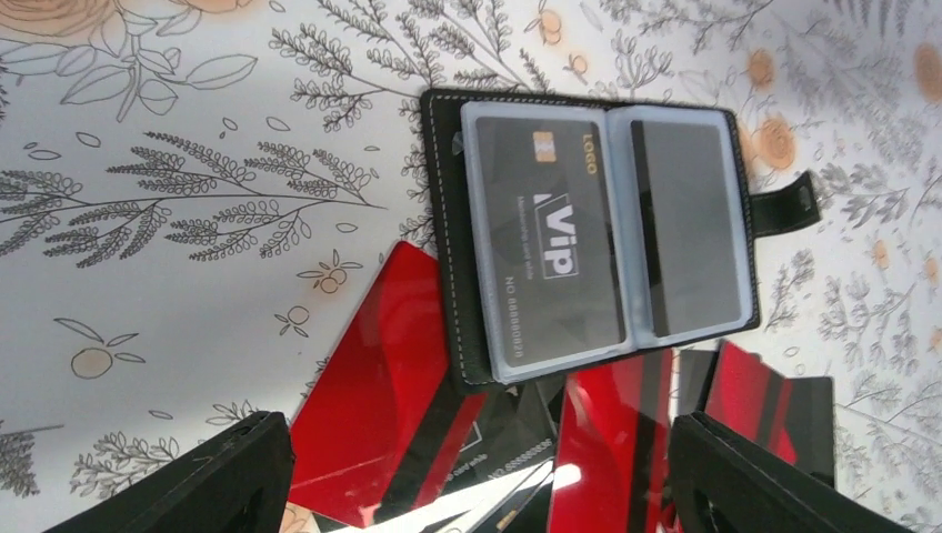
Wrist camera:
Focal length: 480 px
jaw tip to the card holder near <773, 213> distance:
19.9 cm.
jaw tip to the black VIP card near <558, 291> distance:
8.5 cm.
